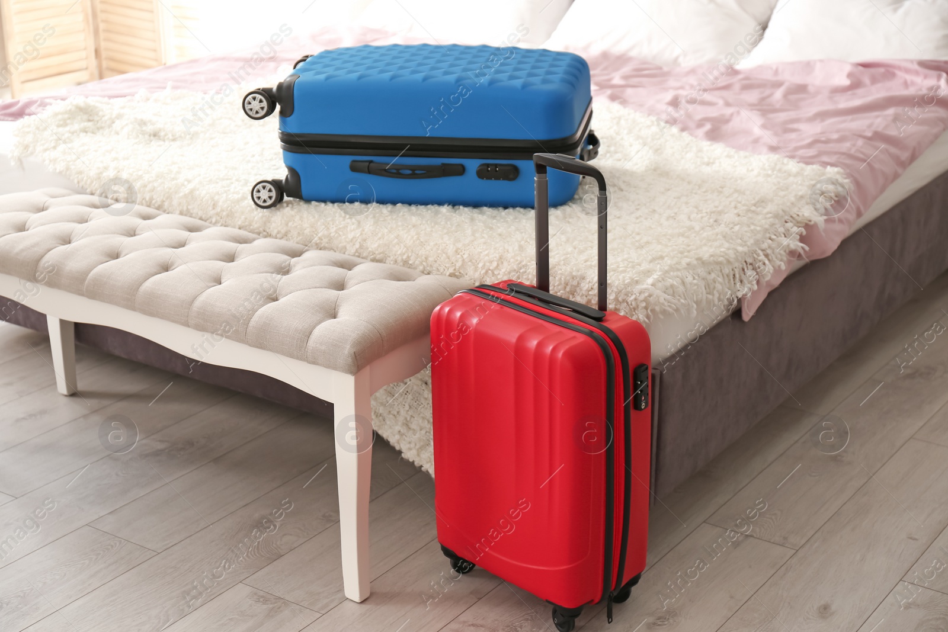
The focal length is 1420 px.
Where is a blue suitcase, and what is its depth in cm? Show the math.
Location: (428, 124)
Edges: (249, 115), (590, 115)
Span in pixels = 590 - 249 = 341 px
Actual span ≈ 64.2 cm
Distance = focal length · actual span / span in pixels = 1420 · 64.2 / 341 = 267.3 cm
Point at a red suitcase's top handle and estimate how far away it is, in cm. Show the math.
Location: (545, 216)
Edges: (557, 153), (600, 311)
Span in pixels = √((600 - 557)² + (311 - 153)²) = 164 px
Actual span ≈ 26.1 cm
Distance = focal length · actual span / span in pixels = 1420 · 26.1 / 164 = 226.0 cm
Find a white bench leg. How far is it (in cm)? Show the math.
Location: (354, 477)
Edges: (352, 376), (355, 600)
Span in pixels = √((355 - 352)² + (600 - 376)²) = 224 px
Actual span ≈ 36.2 cm
Distance = focal length · actual span / span in pixels = 1420 · 36.2 / 224 = 229.5 cm
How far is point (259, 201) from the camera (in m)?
2.77
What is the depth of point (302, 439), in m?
2.85
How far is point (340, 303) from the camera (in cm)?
234.9
